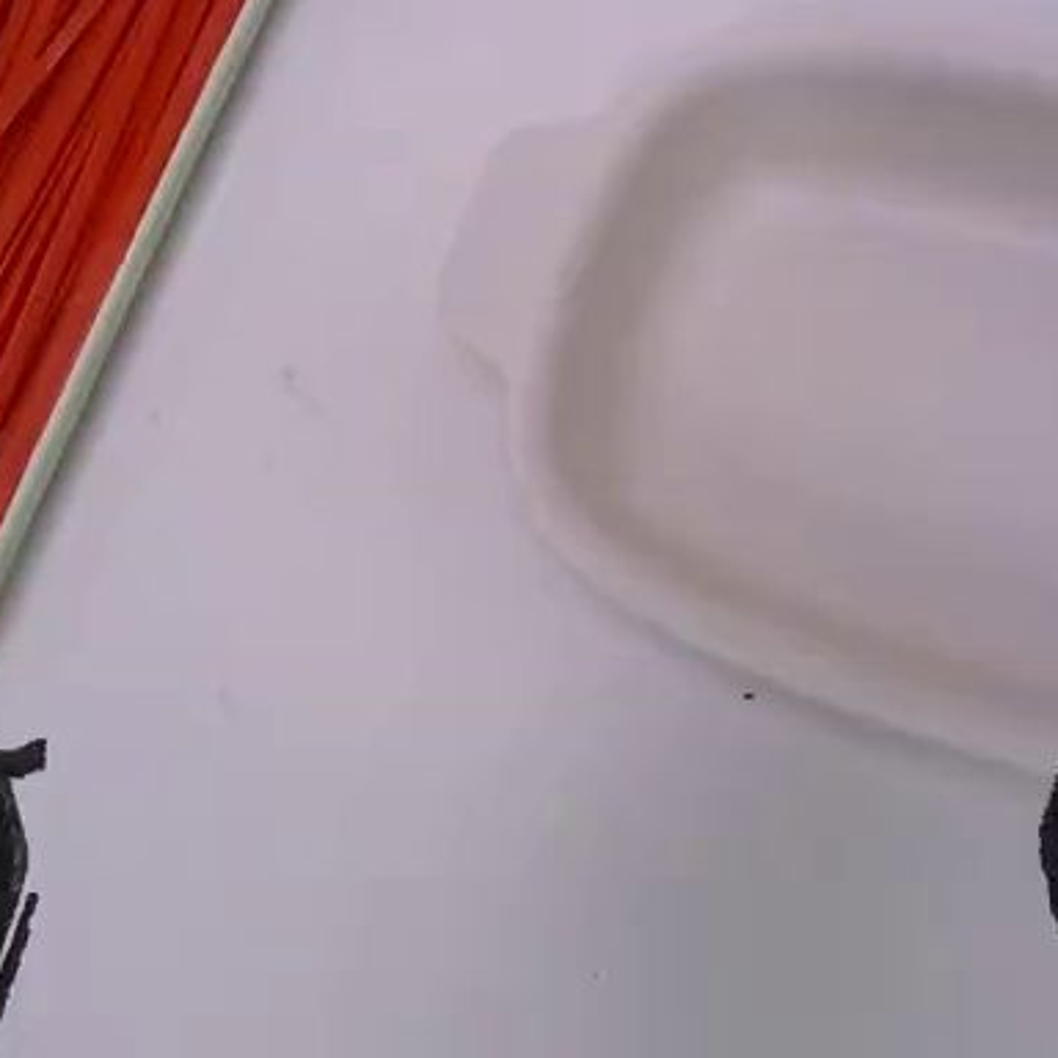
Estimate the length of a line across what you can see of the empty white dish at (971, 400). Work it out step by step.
Real span ≈ 14.6 cm
Edge pixels: (928, 64), (928, 734)
Span in pixels = 734 − 64 = 670 px
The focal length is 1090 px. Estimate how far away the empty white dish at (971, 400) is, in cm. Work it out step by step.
Depth = focal length × real span ÷ span in pixels = 1090 × 14.6 ÷ 670 = 23.8 cm
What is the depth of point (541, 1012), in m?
0.239
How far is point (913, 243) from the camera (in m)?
0.268
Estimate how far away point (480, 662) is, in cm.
26.2
